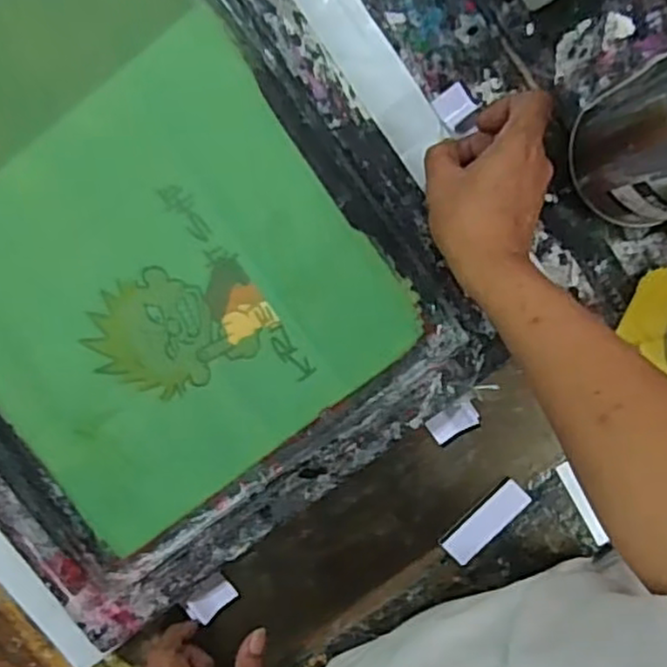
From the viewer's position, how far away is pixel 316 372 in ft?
1.816

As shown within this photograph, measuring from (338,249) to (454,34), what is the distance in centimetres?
18.1

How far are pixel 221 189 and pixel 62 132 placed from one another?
127mm

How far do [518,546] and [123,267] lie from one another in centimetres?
39.3

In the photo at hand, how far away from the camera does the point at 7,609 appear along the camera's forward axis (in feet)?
1.766

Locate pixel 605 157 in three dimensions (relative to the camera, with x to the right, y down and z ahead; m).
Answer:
(0.201, -0.128, 0.549)

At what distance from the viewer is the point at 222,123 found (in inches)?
21.34

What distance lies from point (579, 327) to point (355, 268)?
190 millimetres

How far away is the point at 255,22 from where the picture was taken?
515 millimetres

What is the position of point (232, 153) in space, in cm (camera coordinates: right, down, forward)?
(-7.9, -13.4, 54.4)

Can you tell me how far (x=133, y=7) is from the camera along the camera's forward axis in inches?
21.29

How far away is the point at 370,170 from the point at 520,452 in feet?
0.835

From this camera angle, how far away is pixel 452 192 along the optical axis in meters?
0.483

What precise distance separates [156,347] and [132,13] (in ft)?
0.816

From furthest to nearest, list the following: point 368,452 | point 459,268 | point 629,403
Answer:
point 368,452 > point 459,268 > point 629,403

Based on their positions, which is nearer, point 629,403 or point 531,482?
point 629,403

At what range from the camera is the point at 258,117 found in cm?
54.3

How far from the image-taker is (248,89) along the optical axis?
0.542 meters

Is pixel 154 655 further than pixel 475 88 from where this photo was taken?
No

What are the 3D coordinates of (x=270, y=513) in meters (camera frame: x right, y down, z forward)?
(-0.050, 0.141, 0.524)

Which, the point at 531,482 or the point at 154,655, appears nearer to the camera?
the point at 154,655

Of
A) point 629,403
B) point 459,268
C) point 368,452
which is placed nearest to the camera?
point 629,403

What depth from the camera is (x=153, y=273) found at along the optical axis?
53.8cm
